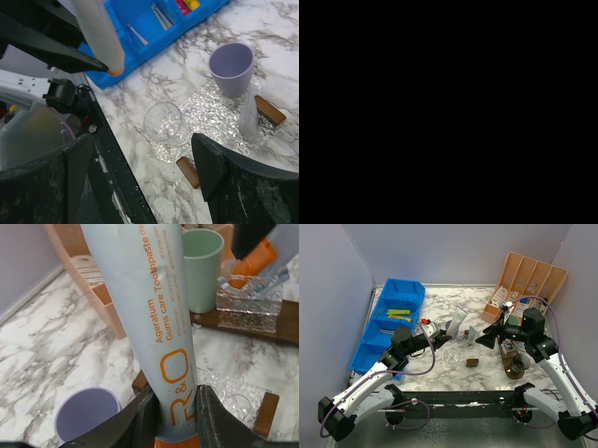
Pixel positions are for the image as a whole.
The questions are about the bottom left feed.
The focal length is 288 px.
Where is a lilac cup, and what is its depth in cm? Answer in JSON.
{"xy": [86, 413], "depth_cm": 37.1}
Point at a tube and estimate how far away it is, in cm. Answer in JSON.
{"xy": [150, 287], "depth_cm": 10.6}
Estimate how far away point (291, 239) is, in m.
0.405
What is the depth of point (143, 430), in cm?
9.9
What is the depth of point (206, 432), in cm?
8.8
